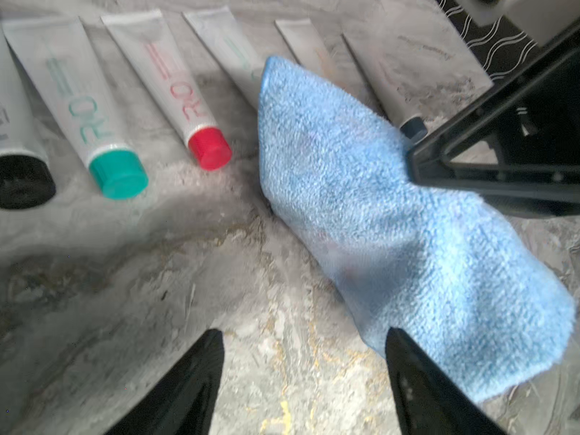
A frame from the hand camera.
Euclidean the blue microfibre cloth located at <377, 211>–the surface at <318, 364>:
12.2cm
Euclidean the dark-blue-capped tube located at <377, 63>–the red-capped tube located at <174, 82>:
26.0cm
Euclidean the surface at <343, 113>–the surface at <469, 52>:
47.3cm
Euclidean the surface at <574, 401>–the surface at <342, 169>:
36.9cm
Euclidean the surface at <508, 235>–the surface at <141, 26>:
32.3cm
the blue microfibre cloth located at <377, 211> vs the red-capped tube located at <174, 82> farther:
the red-capped tube
